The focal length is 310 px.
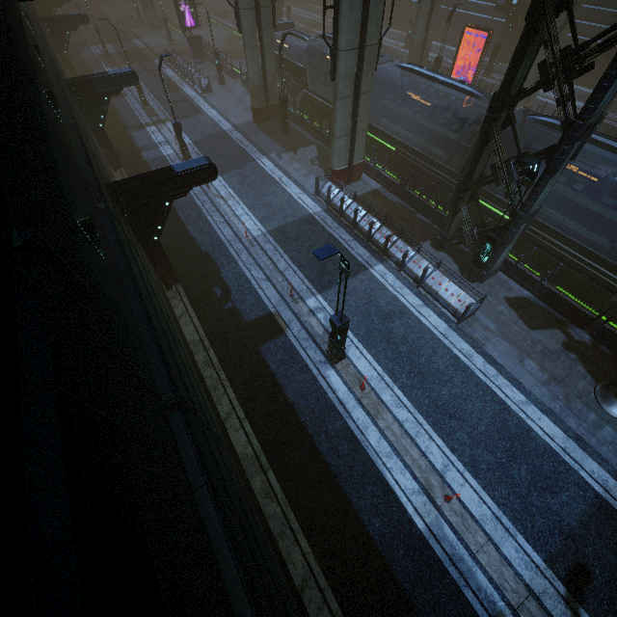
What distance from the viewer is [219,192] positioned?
18.6m

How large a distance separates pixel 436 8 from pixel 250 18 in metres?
16.7

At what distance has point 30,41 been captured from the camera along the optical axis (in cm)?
1117

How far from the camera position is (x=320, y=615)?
297 inches

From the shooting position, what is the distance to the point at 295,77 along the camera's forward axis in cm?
2411

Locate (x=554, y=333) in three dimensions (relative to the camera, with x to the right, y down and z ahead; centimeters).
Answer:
(982, 98, 1230)

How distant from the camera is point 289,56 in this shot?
77.2 ft

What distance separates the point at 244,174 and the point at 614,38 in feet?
55.6

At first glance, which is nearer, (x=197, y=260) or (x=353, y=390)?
(x=353, y=390)

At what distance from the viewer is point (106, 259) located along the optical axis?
5.60 m

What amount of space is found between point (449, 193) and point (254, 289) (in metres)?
11.7

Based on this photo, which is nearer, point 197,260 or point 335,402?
point 335,402

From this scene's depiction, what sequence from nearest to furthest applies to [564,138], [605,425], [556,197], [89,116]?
1. [564,138]
2. [605,425]
3. [556,197]
4. [89,116]

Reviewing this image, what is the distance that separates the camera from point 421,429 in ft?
33.2

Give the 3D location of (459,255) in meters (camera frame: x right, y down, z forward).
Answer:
(7.35, -2.56, 15.02)

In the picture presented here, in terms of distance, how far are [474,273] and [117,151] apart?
24343 millimetres

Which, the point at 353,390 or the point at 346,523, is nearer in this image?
the point at 346,523

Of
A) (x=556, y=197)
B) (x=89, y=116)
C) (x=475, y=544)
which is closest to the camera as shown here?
(x=475, y=544)

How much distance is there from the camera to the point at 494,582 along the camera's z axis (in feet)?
25.8

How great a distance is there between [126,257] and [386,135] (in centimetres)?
1747

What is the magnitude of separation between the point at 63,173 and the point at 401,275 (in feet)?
40.6

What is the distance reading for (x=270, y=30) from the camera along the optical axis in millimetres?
20312

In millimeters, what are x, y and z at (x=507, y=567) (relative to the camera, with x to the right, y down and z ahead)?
(5168, 6719, 8008)
